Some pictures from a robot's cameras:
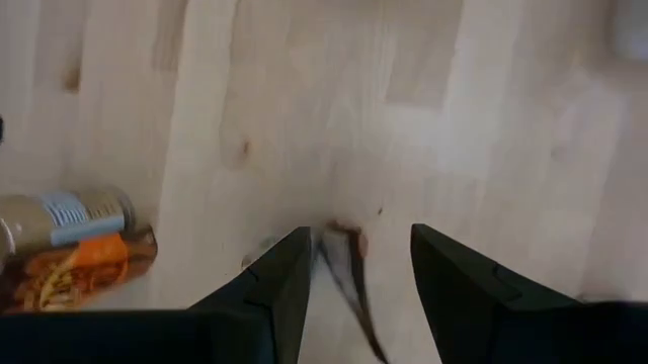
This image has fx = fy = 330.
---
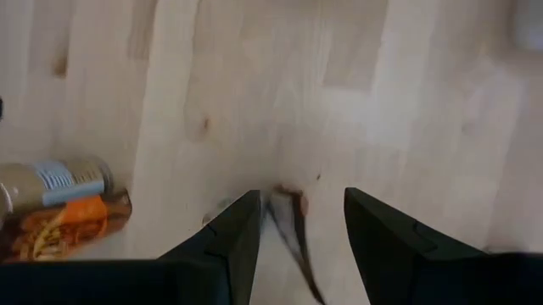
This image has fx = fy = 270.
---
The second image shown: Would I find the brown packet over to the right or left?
Left
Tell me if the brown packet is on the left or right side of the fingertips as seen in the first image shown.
Left
